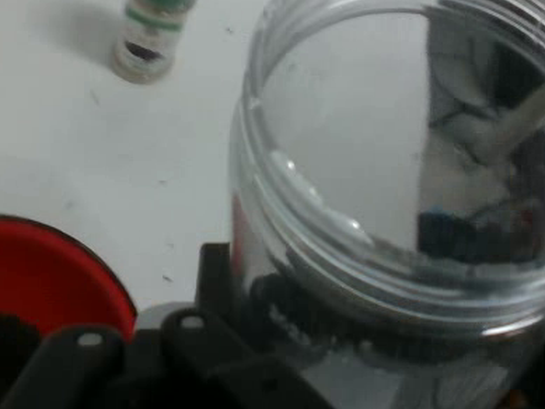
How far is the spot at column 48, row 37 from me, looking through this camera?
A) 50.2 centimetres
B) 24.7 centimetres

A)

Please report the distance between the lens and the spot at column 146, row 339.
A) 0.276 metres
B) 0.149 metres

B)

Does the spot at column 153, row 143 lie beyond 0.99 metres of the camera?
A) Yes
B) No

B)

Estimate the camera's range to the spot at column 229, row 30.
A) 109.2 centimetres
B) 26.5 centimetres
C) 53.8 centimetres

C)

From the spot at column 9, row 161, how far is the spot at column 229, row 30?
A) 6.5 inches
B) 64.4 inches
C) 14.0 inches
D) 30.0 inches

A)

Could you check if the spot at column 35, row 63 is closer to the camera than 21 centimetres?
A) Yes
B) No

B)

